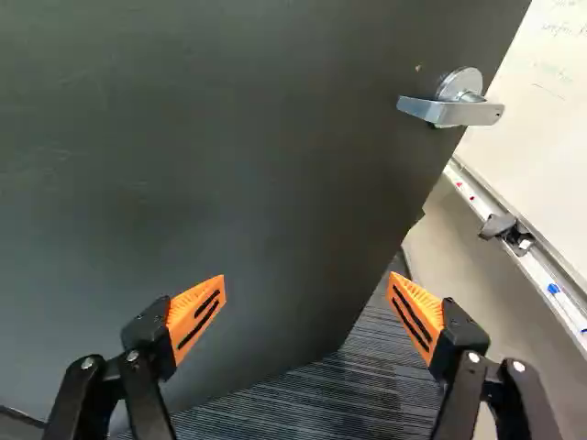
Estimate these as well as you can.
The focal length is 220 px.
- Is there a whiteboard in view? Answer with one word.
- Yes
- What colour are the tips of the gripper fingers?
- Orange with black slots
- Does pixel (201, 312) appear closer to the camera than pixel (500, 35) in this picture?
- Yes.
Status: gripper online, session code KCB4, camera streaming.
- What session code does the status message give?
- The session code is KCB4.
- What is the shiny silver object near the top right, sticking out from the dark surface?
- It is a door handle.
